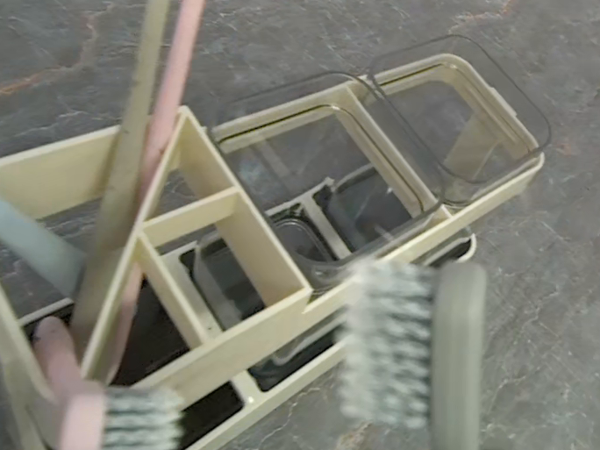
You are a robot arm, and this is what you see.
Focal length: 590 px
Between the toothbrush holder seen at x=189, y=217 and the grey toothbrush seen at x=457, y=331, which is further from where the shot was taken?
the toothbrush holder
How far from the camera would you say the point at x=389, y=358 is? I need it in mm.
84 mm
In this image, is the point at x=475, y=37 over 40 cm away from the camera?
yes
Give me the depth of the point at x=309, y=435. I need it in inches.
11 in
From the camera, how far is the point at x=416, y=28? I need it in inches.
19 in
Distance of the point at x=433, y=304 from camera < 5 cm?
no
